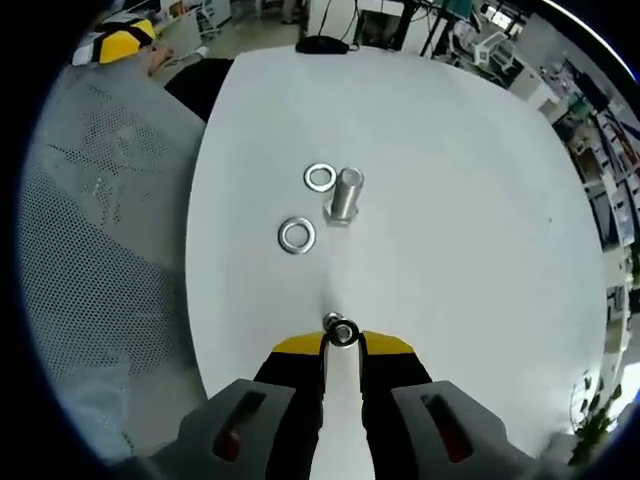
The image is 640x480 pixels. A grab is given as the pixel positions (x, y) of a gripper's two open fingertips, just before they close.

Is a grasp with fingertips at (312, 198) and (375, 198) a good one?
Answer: Yes

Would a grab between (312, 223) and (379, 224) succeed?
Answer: No

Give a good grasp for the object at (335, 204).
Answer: [[313, 214], [375, 183]]

